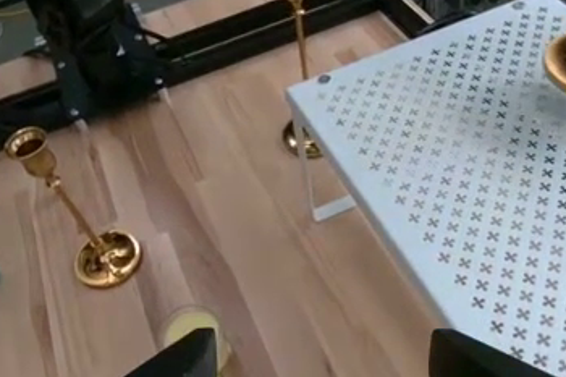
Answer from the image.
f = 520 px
(1) The brass candle stick holder @ x=105, y=264, left or right of the fingertips, and how much? In cm, please. Number only. Use signs: + is right.
Solution: -18.0
(2) Along the approach direction, how far is the brass candle stick holder @ x=105, y=264 past the fingertips? In cm, please. Number only.
Solution: 37.6
